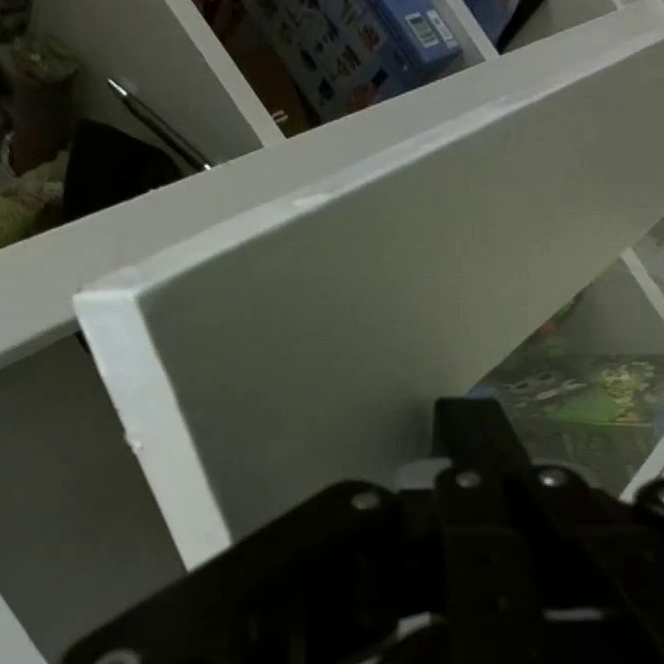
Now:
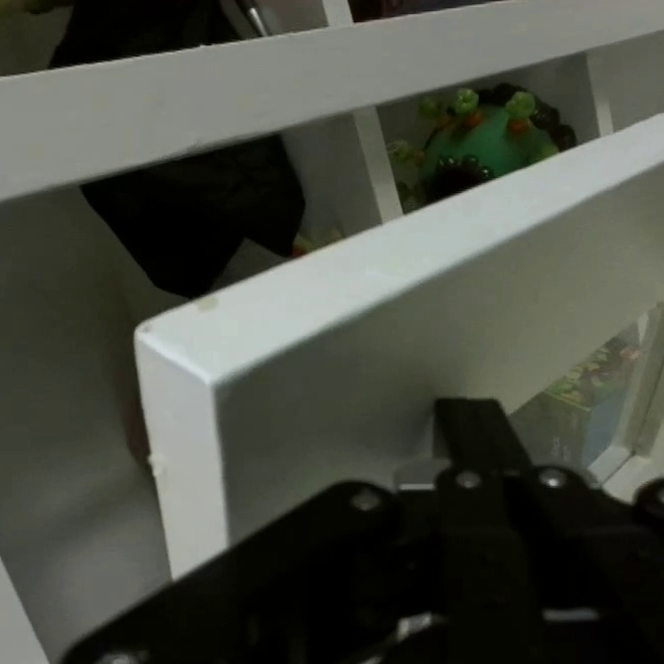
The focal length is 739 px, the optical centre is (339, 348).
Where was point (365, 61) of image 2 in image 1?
[302, 166]
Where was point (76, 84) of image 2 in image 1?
[45, 245]
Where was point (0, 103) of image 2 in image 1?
out of view
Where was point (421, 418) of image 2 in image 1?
moved
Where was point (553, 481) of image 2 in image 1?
on the gripper
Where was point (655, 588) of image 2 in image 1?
on the gripper
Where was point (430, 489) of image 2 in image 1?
on the gripper
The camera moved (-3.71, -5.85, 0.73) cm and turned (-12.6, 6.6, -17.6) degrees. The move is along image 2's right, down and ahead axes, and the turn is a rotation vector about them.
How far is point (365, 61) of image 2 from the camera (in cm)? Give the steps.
Match in image 1: (302, 166)
Lens distortion: small
Without the rotation = (302, 166) rotated by (12.6, -6.6, 17.6) degrees = (299, -36)
Shift in y = -36 - 61 = -97 px
Pixels from centre = -36 - 348 = -384 px
Depth = (focal length * move down - pixels from centre * move ahead) / shift = (739 * (-5.85) - (-384) * 0.73) / (-97) = (-4323.15 - (-280.32)) / (-97) = -4042.83 / (-97) = 41.7 cm
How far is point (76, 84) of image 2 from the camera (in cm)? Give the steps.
Match in image 1: (45, 245)
Lens distortion: small
Without the rotation = (45, 245) rotated by (12.6, -6.6, 17.6) degrees = (-5, -49)
Shift in y = -49 - 84 = -133 px
Pixels from centre = -49 - 348 = -397 px
Depth = (focal length * move down - pixels from centre * move ahead) / shift = (739 * (-5.85) - (-397) * 0.73) / (-133) = (-4323.15 - (-289.81)) / (-133) = -4033.34 / (-133) = 30.3 cm
